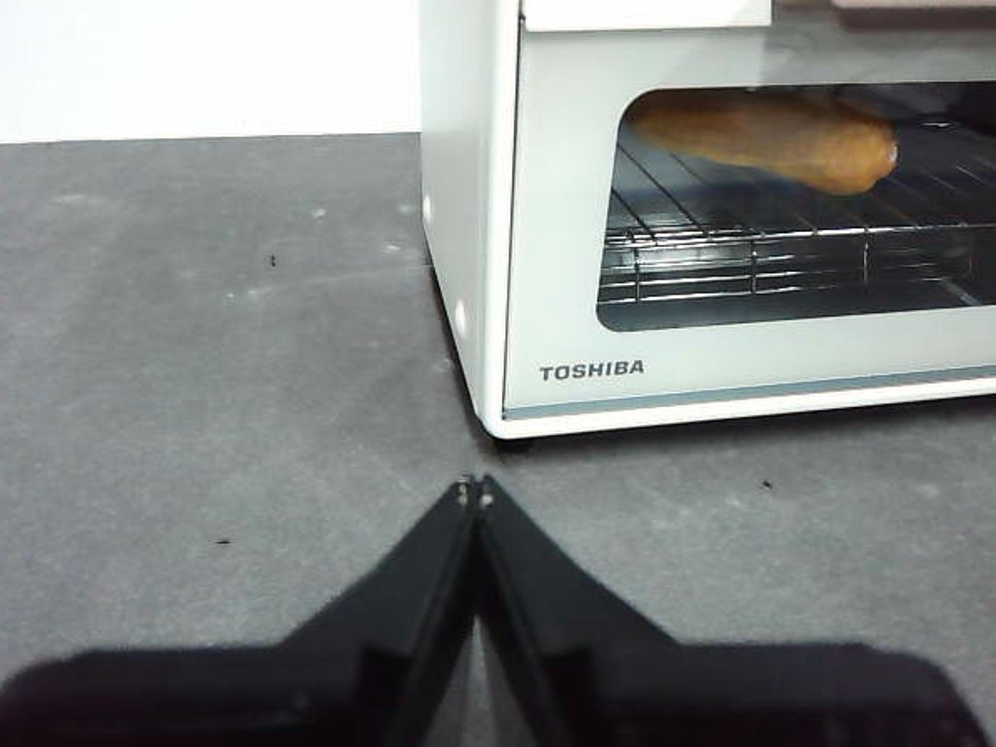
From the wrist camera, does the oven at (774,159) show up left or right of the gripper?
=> right
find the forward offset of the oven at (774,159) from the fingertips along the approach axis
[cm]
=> 21.8
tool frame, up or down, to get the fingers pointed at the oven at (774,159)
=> up
